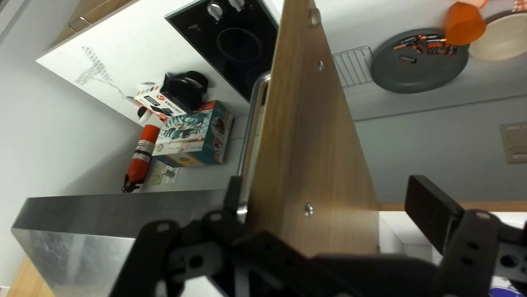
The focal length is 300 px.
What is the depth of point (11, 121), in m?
1.175
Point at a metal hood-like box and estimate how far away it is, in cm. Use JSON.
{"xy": [123, 212], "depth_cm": 55.2}
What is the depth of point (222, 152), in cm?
130.0
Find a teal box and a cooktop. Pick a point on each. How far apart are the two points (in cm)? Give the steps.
Teal box: pixel (193, 135), depth ≈ 125.4 cm
Cooktop: pixel (231, 41), depth ≈ 94.3 cm
Difference in the image plane ≈ 34.0 cm
Depth difference = 125.4 - 94.3 = 31.1 cm
Straight-line distance = √(difference in the image plane² + depth difference²) = √(34.0² + 31.1²) = 46.1 cm
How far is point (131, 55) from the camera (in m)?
1.099
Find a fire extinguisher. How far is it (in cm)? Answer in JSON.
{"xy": [142, 156], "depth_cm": 145.5}
